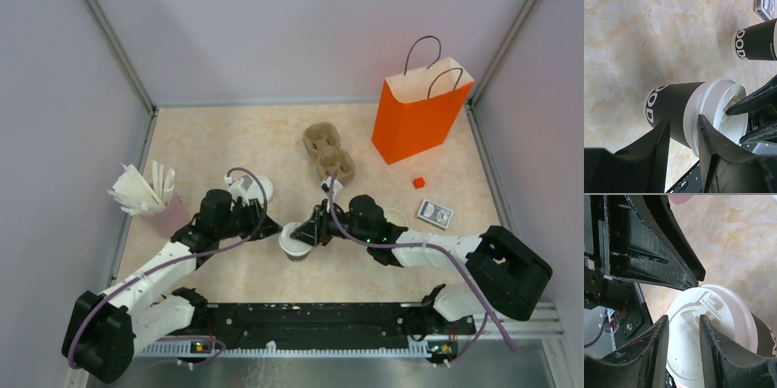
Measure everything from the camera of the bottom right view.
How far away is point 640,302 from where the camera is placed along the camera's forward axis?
41.7 centimetres

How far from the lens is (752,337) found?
0.416 feet

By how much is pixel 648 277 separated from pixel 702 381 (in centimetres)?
9.8

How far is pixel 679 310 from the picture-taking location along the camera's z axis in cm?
16.5

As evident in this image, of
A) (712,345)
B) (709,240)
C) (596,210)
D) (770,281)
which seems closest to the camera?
(712,345)

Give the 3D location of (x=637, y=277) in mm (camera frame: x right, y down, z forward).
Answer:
(-38, -12, 174)

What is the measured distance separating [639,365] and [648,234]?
119 millimetres

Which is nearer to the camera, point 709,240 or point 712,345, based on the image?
point 712,345

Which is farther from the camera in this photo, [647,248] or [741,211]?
[741,211]

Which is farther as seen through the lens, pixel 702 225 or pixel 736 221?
pixel 702 225

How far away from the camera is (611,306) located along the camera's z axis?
421mm

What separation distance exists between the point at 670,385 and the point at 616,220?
0.26 m

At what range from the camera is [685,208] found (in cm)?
41.8

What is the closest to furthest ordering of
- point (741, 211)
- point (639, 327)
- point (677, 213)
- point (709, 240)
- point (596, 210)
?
point (596, 210), point (741, 211), point (709, 240), point (639, 327), point (677, 213)

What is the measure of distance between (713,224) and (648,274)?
0.22m

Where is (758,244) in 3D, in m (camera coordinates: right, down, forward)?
(0.113, -0.068, 0.268)

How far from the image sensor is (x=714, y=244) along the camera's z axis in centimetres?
32.6

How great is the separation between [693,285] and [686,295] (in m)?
0.01

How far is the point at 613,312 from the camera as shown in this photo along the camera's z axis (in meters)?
0.48

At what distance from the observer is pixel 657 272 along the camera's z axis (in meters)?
0.17

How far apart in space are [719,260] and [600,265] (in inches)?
7.66

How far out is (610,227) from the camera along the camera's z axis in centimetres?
15.1

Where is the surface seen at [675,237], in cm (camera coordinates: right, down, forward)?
(-0.5, -5.4, 18.9)
